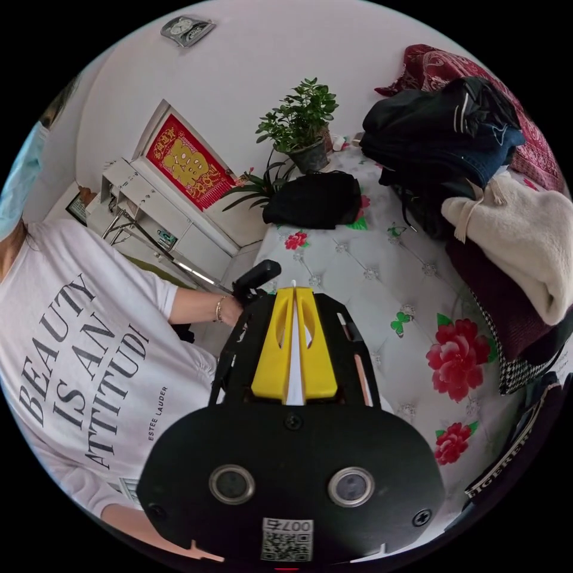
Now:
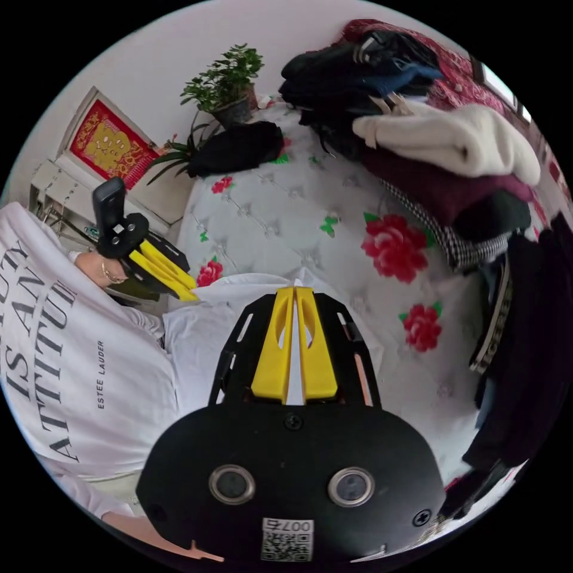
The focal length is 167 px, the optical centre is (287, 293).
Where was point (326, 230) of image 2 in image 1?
[395, 327]
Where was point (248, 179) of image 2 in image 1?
[323, 241]
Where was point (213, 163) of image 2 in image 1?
[289, 215]
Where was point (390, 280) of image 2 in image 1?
[442, 396]
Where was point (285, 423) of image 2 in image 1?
on the gripper
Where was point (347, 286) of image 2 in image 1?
[400, 397]
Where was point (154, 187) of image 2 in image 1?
[229, 213]
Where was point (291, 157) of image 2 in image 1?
[369, 222]
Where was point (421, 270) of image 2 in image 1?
[473, 388]
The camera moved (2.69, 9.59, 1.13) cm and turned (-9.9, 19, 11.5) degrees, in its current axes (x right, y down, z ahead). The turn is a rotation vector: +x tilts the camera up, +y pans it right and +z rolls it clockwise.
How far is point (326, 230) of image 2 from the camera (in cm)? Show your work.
Match in image 1: (395, 327)
Lens distortion: too large to triangulate
Estimated depth ≈ 28.2 cm
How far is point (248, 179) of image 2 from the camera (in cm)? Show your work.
Match in image 1: (323, 241)
Lens distortion: too large to triangulate
Estimated depth ≈ 37.6 cm
